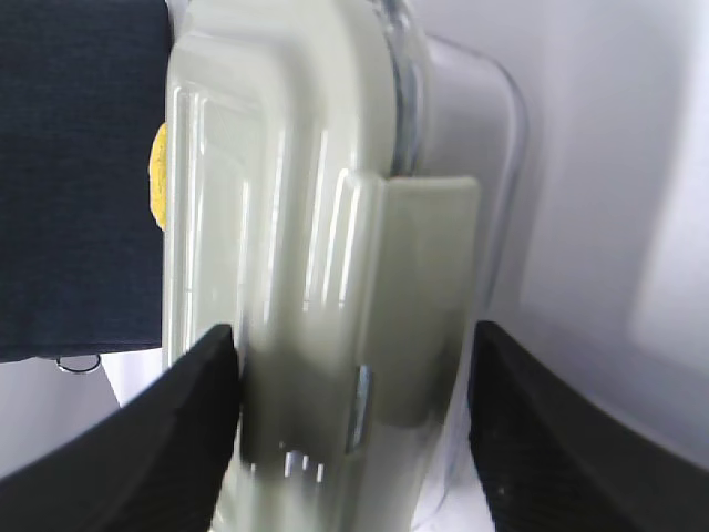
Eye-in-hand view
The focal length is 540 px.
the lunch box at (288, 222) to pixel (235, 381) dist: 0.04 m
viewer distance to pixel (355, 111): 0.08 m
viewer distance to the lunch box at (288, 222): 0.09 m
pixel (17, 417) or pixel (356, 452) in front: Pixel (356, 452)
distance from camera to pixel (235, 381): 0.11 m
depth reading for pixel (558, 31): 0.11 m
